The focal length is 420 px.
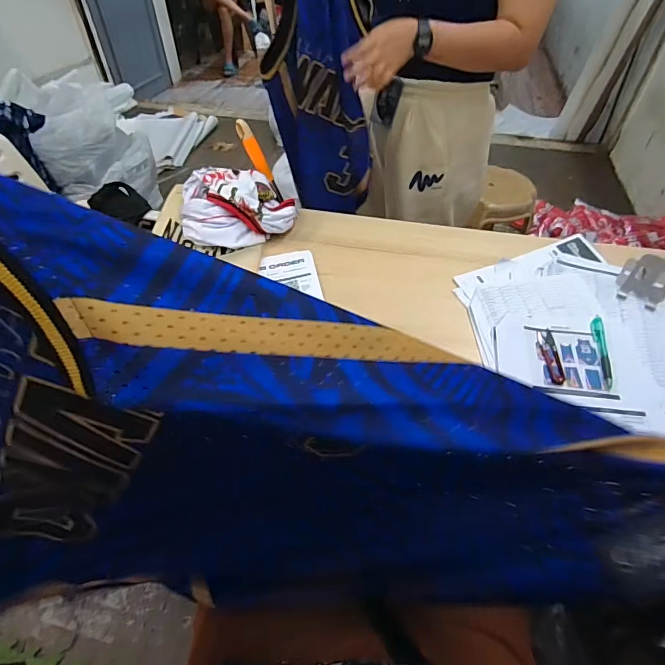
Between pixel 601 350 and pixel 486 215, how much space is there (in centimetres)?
91.7

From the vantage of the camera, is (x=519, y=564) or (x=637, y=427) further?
(x=637, y=427)

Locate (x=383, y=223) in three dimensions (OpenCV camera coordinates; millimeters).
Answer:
(104, -223, 860)

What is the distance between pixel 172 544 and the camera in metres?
0.462

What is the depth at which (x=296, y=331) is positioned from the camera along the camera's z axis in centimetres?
21.9

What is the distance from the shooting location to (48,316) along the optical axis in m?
0.190

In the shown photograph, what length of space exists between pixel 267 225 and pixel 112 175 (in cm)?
144.0

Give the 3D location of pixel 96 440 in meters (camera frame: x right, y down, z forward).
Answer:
(-0.170, 0.077, 0.301)

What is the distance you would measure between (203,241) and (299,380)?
667 mm

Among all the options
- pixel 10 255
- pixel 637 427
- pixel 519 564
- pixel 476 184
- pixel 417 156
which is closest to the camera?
pixel 10 255

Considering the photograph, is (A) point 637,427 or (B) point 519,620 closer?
(B) point 519,620

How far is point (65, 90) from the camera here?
1965 millimetres

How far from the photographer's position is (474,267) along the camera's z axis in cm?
77.8

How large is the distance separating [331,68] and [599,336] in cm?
65.0

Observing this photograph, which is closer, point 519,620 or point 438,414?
point 438,414

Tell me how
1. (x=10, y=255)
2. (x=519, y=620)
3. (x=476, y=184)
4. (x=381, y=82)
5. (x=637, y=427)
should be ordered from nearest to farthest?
(x=10, y=255), (x=519, y=620), (x=637, y=427), (x=381, y=82), (x=476, y=184)

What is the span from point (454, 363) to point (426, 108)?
0.807 metres

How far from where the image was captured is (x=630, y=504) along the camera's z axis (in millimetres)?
294

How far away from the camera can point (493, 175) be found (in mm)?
1654

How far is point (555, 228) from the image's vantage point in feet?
6.256

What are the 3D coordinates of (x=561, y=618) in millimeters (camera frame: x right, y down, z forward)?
(544, 680, 997)

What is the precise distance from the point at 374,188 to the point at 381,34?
39.6 centimetres

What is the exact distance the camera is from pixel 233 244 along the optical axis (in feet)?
2.655
